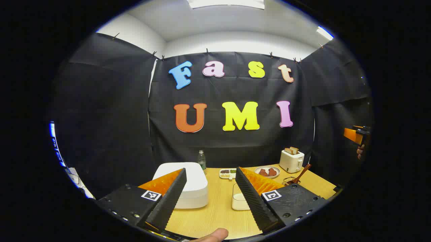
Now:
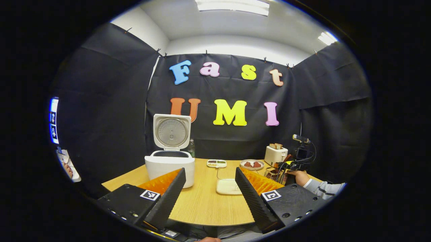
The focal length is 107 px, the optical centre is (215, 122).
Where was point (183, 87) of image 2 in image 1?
[185, 92]
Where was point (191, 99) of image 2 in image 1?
[196, 104]
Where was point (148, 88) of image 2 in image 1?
[148, 96]
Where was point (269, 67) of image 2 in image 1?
[277, 63]
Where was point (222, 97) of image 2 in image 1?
[230, 99]
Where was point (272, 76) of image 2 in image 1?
[281, 72]
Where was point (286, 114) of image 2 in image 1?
[299, 113]
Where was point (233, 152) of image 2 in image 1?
[246, 158]
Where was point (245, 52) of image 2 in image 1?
[249, 48]
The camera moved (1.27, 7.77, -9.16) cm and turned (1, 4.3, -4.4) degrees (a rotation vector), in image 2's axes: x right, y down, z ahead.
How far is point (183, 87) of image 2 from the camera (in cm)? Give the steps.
In image 1: (185, 92)
Lens distortion: too large to triangulate
Estimated depth ≈ 106.8 cm
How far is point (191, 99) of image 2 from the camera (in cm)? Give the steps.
In image 1: (196, 104)
Lens distortion: small
With the camera's turn undone = (196, 104) rotated by (-1, -4.3, 4.4) degrees = (189, 104)
Disparity in y = 104 - 99 = 5 px, too small to triangulate
Estimated depth ≈ 106.1 cm
